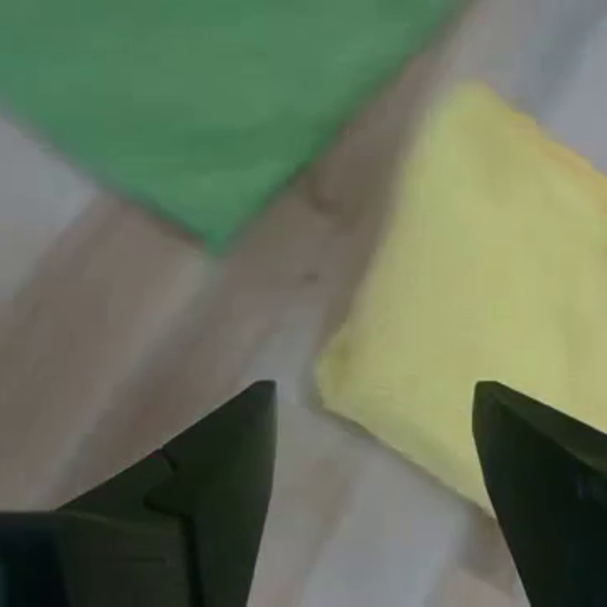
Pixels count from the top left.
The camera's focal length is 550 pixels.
Suppose a robot drags the green towel at pixel column 189, row 93 a little to the right. Relative to the image, is that toward the centre or away from the centre?
(A) away from the centre
(B) toward the centre
B
If you faced the camera, which of your ears, left or right, would be farther from the yellow towel at pixel column 542, row 287?
(A) right
(B) left
A
